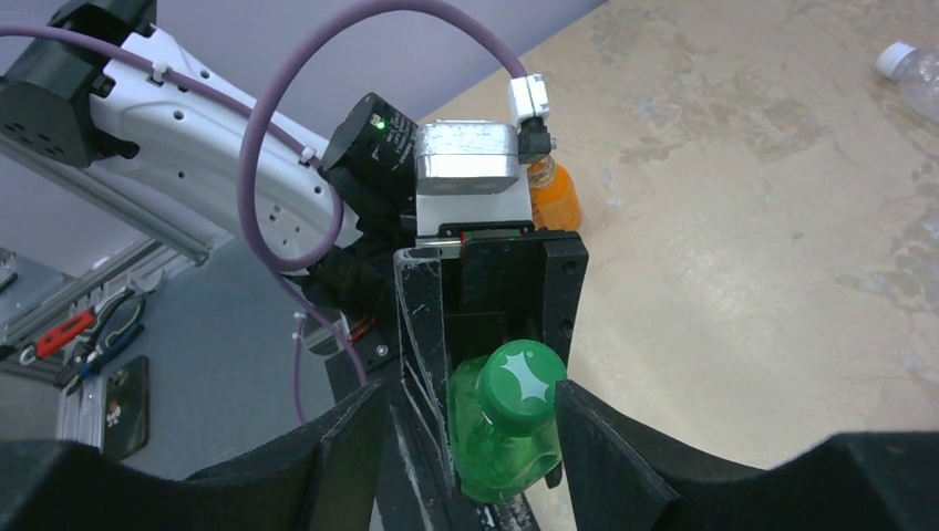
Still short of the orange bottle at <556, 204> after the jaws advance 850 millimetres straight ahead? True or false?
False
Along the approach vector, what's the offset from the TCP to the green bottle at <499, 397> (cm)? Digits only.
0.7
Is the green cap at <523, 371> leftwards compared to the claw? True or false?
False
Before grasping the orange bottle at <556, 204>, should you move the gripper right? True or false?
True
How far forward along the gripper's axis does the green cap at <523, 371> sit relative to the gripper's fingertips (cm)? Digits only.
1.5
